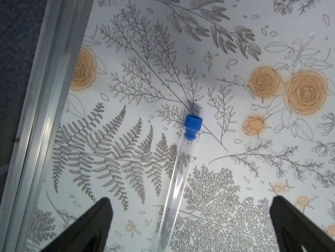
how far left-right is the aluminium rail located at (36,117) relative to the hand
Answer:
Left by 0.182 m.
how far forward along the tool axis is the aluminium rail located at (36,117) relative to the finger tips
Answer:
0.109 m.
